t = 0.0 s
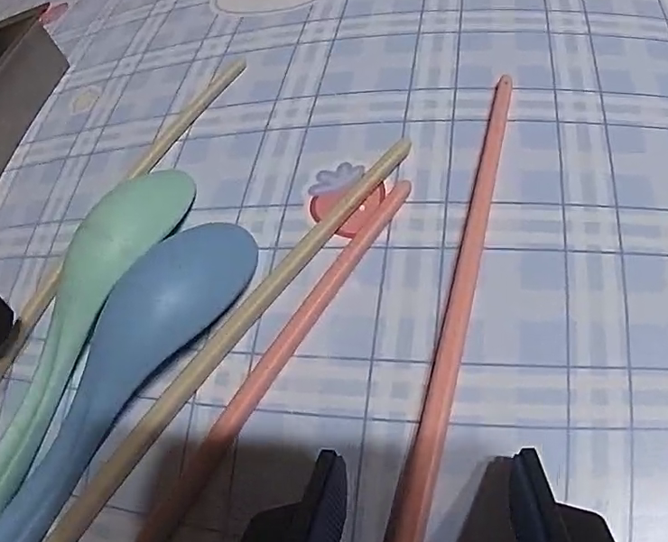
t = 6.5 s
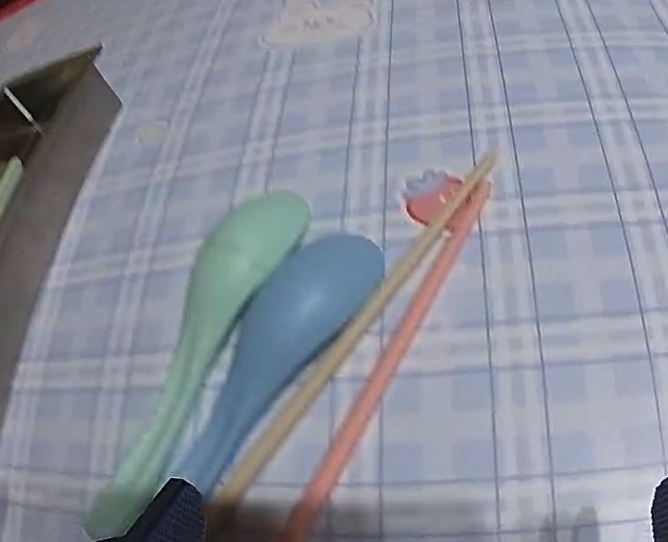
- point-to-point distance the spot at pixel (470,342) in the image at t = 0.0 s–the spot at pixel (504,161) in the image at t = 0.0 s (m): 0.061
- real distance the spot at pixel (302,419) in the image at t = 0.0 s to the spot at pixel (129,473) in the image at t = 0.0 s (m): 0.057
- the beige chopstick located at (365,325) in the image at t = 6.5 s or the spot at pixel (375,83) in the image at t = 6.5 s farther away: spot at pixel (375,83) in the image at t = 6.5 s
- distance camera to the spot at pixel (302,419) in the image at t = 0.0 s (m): 0.143
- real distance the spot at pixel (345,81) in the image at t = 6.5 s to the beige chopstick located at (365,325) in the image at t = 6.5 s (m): 0.129
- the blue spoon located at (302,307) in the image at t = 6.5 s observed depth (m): 0.179
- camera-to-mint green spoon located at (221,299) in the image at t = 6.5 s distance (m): 0.193
